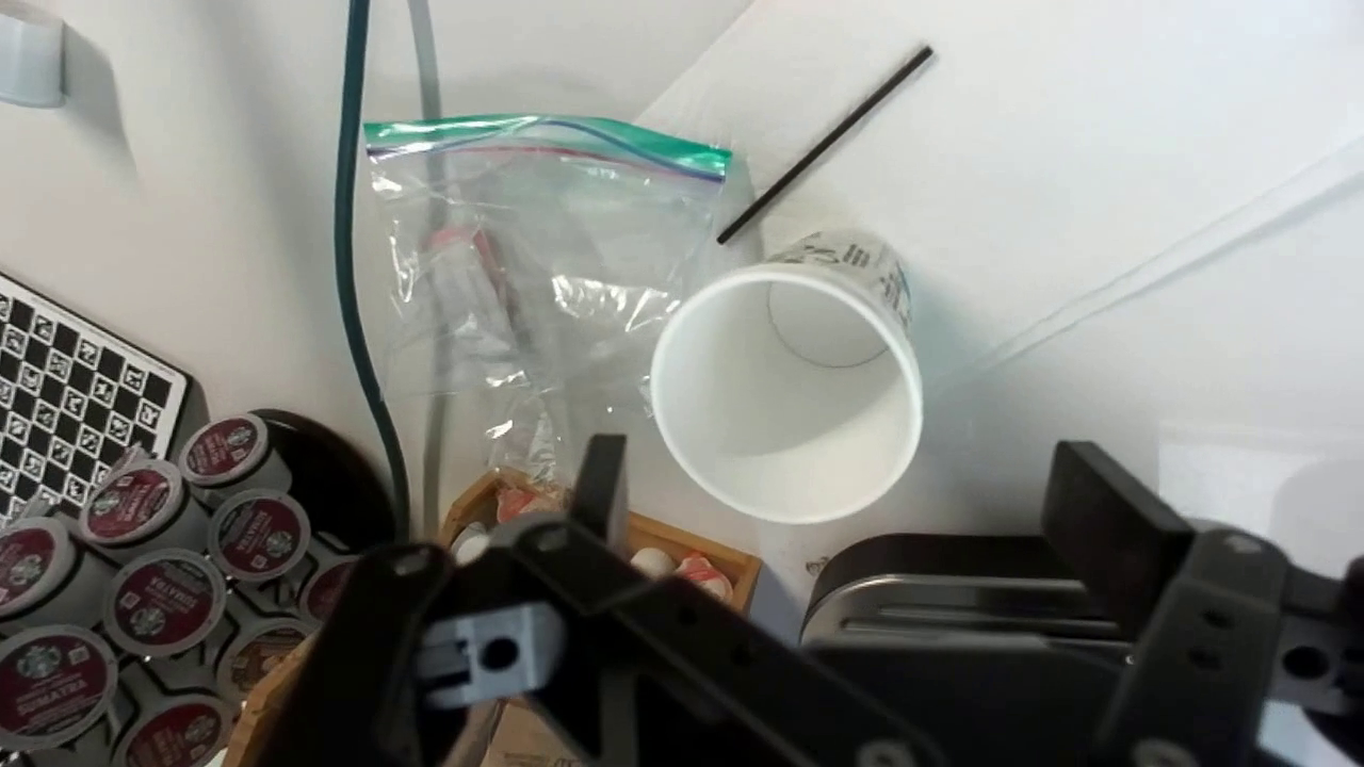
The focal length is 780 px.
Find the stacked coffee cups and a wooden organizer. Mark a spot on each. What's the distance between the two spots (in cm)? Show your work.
Stacked coffee cups: pixel (788, 394), depth: about 34.8 cm
Wooden organizer: pixel (682, 538), depth: about 44.1 cm
Offset in the image plane: about 9.5 cm
Depth offset = 44.1 - 34.8 = 9.3 cm
Total distance = sqrt(offset in the image plane^2 + depth offset^2) = sqrt(9.5^2 + 9.3^2) = 13.3 cm
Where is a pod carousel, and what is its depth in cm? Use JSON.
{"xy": [165, 607], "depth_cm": 38.6}
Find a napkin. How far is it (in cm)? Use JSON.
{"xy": [1066, 139], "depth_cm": 30.2}
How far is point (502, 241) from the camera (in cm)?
40.3
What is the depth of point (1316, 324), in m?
0.299
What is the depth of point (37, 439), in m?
0.575
